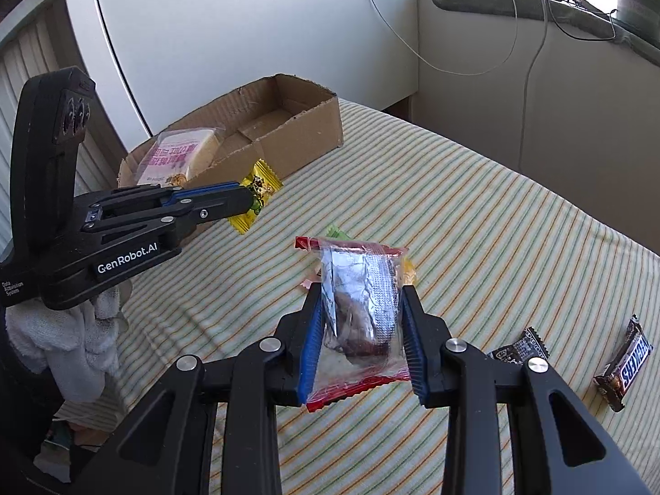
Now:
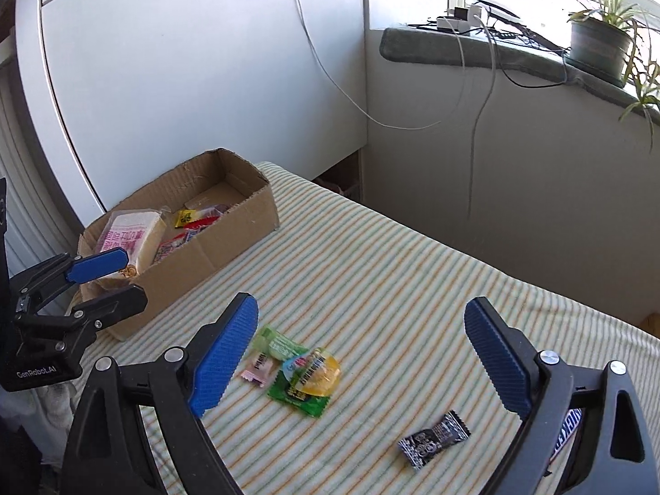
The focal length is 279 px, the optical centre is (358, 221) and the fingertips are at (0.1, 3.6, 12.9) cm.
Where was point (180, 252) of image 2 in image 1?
[241, 154]
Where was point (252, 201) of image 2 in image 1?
[319, 110]
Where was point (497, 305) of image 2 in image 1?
[565, 226]
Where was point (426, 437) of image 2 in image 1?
[507, 353]
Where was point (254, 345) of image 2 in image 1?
[320, 249]
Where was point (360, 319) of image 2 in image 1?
[434, 227]
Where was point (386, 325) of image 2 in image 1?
[461, 234]
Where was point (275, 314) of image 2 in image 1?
[343, 220]
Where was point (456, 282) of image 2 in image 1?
[525, 201]
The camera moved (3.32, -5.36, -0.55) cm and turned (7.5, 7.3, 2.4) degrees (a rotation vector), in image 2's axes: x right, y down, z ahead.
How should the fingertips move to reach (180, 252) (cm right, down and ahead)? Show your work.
Match in image 1: (241, 154)
Lens distortion: too large to triangulate
Estimated depth: about 22.3 cm
Right of the camera: about -16.7 cm
Down from the camera: about 2.8 cm
From the fingertips = (right, down, depth) - fingertips = (-16.7, 2.8, 22.3) - (0.1, 3.6, 12.9) = (-16.8, -0.8, 9.4) cm
Between the fingers? no
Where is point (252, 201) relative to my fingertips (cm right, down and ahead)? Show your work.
Match in image 1: (319, 110)
Lens distortion: too large to triangulate
Estimated depth: about 27.3 cm
Right of the camera: about -10.9 cm
Down from the camera: about -2.1 cm
From the fingertips = (right, down, depth) - fingertips = (-10.9, -2.1, 27.3) - (0.1, 3.6, 12.9) = (-11.0, -5.7, 14.4) cm
Between the fingers? no
